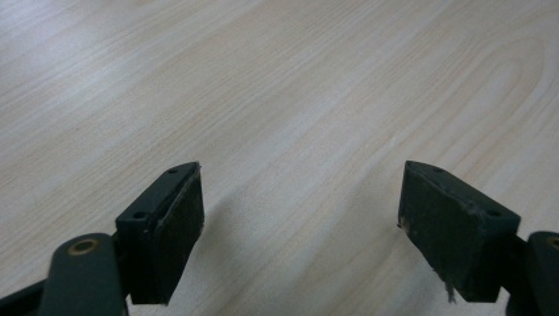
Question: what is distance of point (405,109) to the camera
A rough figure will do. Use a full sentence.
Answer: The z-distance from the camera to point (405,109) is 13 cm.

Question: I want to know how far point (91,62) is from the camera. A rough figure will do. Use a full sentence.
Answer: The scene depth at point (91,62) is 15 cm.

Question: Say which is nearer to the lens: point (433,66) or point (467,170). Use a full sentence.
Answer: Looking at point (433,66) and point (467,170), the camera sits closer to point (467,170).

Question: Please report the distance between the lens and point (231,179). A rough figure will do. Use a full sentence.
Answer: In camera coordinates, point (231,179) has a depth of 12 cm.

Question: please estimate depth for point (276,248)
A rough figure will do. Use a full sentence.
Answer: The z-distance from the camera to point (276,248) is 11 cm.

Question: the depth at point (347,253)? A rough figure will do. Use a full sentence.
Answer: Judging by eye, point (347,253) is 11 cm from the camera.

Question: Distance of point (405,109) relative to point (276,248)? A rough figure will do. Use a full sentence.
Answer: The 3D distance between point (276,248) and point (405,109) comes to 9 cm.

